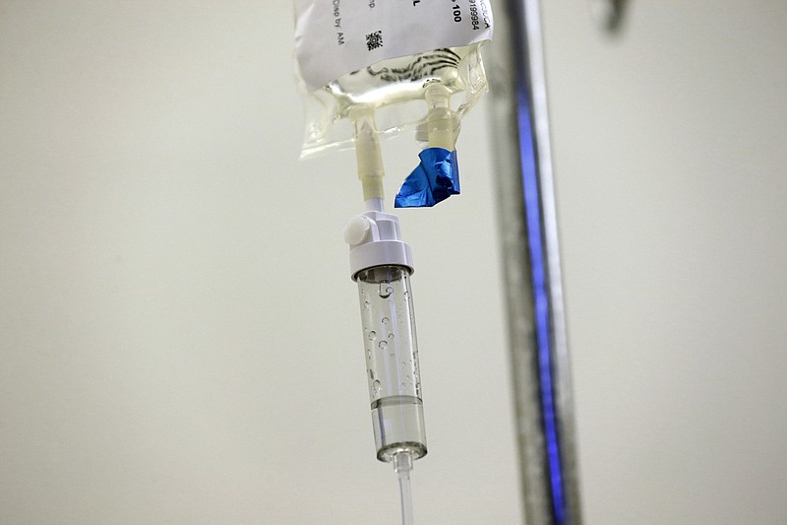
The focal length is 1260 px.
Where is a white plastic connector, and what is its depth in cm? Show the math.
Position in the image: (368, 156)
Endpoints: (362, 107), (374, 207)
Size in the image = sqrt((374 - 362)^2 + (207 - 107)^2) = 101 px
Actual size ≈ 3.2 cm
Depth = focal length * actual size / size in the image = 1260 * 3.2 / 101 = 39.9 cm
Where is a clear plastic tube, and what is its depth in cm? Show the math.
Position in the image: (392, 360)
Endpoints: (382, 266), (401, 451)
Size in the image = sqrt((401 - 382)^2 + (451 - 266)^2) = 186 px
Actual size ≈ 5.7 cm
Depth = focal length * actual size / size in the image = 1260 * 5.7 / 186 = 38.6 cm
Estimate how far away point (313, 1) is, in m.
0.39
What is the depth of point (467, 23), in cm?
38.1
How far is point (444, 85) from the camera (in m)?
0.39
